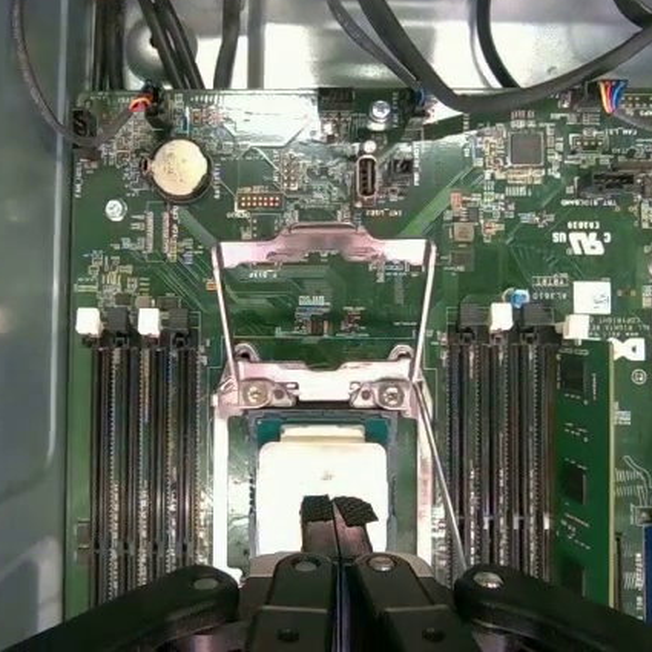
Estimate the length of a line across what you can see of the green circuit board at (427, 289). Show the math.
True size ≈ 15.4 cm
Endpoints: (427, 547), (428, 107)
Size in pixels = √((428 - 427)² + (547 - 107)²) = 440 px
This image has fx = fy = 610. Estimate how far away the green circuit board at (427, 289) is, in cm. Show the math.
Distance = focal length · true size / size in pixels = 610 · 15.4 / 440 = 21.4 cm
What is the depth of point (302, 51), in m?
0.234
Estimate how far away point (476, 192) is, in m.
0.216
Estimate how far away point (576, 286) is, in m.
0.213
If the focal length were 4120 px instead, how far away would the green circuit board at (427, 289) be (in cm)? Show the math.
Distance = focal length · true size / size in pixels = 4120 · 15.4 / 440 = 144.2 cm
